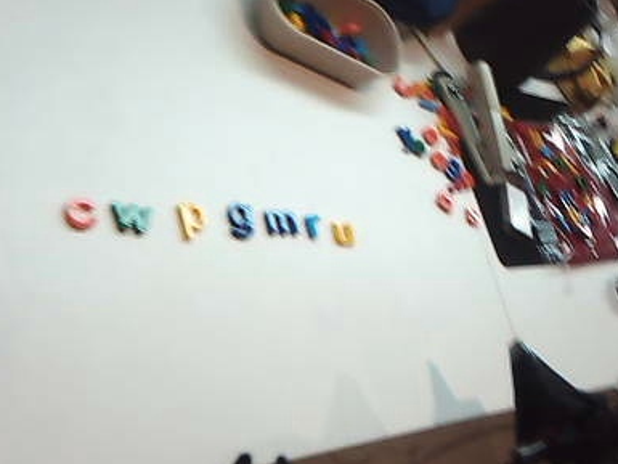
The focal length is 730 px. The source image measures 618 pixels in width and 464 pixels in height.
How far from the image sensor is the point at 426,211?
0.819 metres

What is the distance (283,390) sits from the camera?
59.3 centimetres

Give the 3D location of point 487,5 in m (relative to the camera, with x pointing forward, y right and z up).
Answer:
(0.959, 0.240, 0.304)

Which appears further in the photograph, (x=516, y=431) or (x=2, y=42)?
(x=516, y=431)

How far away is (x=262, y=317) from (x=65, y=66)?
0.258 metres

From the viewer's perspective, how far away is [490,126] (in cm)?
90.8

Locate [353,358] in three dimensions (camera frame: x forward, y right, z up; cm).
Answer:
(65.5, 4.0, -11.3)

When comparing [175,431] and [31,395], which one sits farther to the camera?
[175,431]

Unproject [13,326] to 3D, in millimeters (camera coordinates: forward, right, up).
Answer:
(480, -189, -60)

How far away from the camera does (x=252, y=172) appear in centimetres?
67.0

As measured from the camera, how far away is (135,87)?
62.3 cm

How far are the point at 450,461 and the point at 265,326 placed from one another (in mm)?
1354

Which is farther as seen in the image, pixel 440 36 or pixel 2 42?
pixel 440 36

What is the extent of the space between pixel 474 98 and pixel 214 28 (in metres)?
0.369

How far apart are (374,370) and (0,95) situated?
1.265 ft

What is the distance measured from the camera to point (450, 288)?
789 millimetres

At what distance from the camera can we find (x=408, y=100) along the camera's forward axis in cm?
89.1

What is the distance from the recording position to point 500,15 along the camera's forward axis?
3.269ft

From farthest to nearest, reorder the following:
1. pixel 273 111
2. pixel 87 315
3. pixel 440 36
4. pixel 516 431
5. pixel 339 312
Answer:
pixel 440 36 > pixel 273 111 > pixel 339 312 > pixel 516 431 > pixel 87 315

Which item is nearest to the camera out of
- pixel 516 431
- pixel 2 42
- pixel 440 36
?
pixel 2 42

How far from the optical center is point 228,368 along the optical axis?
22.42 inches

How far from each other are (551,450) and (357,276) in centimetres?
23.4

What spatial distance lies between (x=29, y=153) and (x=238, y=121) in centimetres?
20.8
